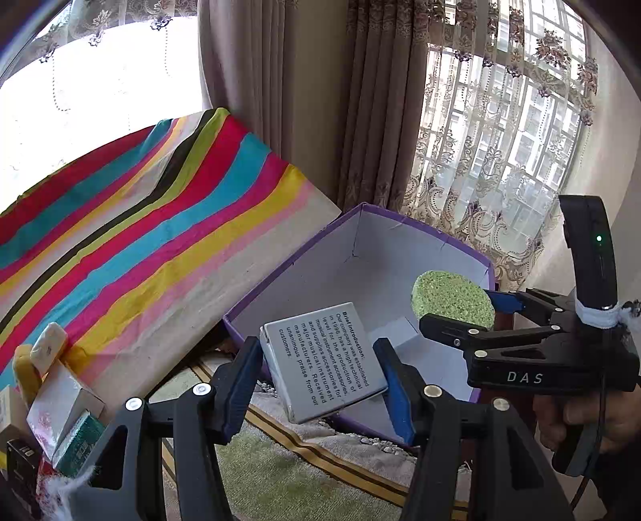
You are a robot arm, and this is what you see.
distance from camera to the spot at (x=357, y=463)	112mm.
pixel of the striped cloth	(x=160, y=225)
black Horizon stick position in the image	Not visible.
